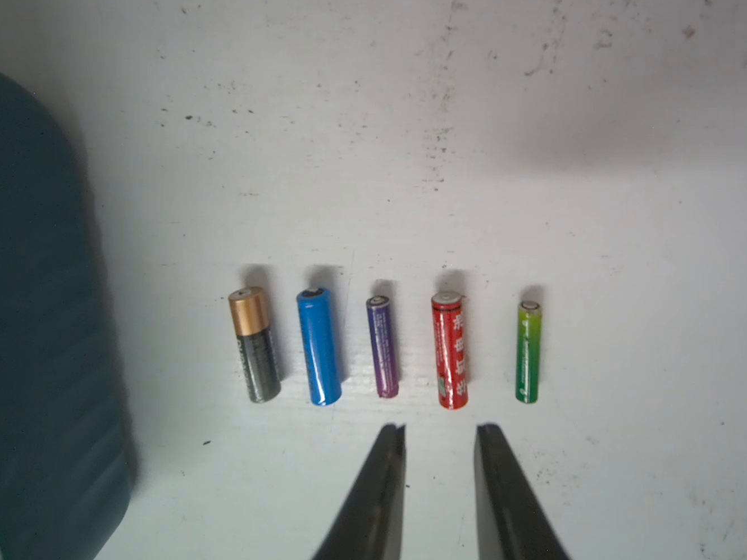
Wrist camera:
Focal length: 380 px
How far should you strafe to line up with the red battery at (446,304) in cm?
Right: 0.6 cm.
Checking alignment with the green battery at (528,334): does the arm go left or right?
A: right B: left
A
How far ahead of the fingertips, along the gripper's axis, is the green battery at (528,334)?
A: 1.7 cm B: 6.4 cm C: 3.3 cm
B
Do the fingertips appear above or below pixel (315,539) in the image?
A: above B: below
A
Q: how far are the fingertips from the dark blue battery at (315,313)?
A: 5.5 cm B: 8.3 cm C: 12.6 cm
B
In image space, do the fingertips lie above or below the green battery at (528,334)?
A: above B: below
B
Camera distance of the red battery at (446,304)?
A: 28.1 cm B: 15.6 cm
B
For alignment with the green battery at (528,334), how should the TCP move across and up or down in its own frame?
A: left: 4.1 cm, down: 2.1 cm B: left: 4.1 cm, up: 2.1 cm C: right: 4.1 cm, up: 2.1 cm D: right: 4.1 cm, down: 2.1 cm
D
